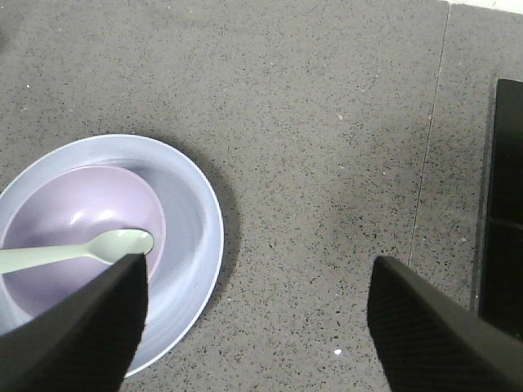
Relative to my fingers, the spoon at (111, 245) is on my left.
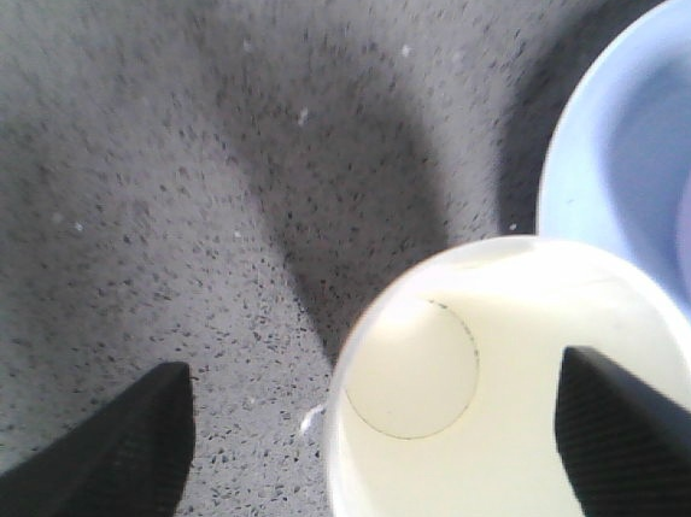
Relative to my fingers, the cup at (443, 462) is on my right.
